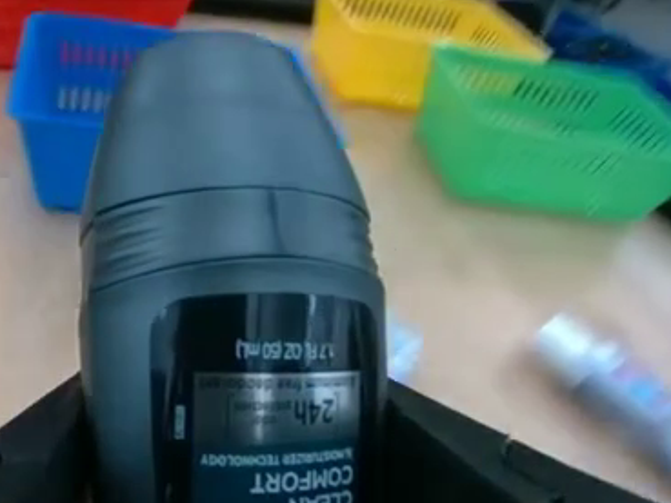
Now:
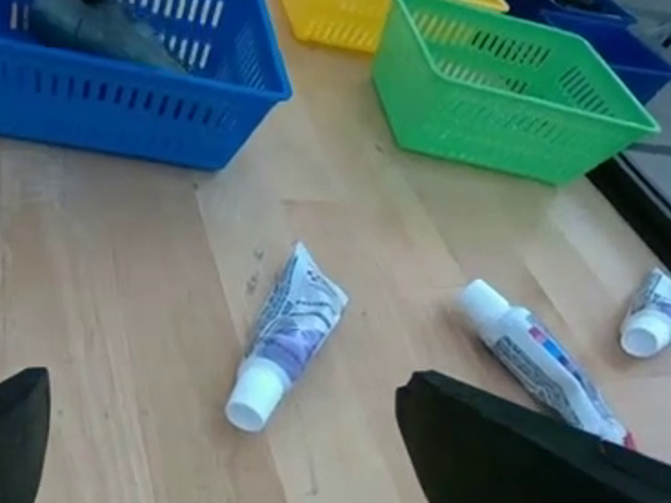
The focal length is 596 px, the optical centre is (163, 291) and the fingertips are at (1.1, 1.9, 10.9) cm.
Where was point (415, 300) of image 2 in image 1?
[488, 345]
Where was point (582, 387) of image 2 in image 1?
out of view
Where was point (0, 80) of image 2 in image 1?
[63, 158]
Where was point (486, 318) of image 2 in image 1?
[567, 359]
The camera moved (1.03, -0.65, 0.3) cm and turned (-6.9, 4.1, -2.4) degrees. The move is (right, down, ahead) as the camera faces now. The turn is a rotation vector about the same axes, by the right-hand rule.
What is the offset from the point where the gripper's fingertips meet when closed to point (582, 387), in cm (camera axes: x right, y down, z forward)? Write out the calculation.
Match in image 1: out of view, so can't triangulate
Depth by eye ≈ 24.7 cm
Right of the camera ≈ 17.6 cm
Down from the camera ≈ 4.0 cm
Offset = (right, down, depth) - fingertips = (17.6, 4.0, 24.7) - (1.1, 1.9, 10.9) = (16.5, 2.1, 13.8) cm
Between the fingers? no
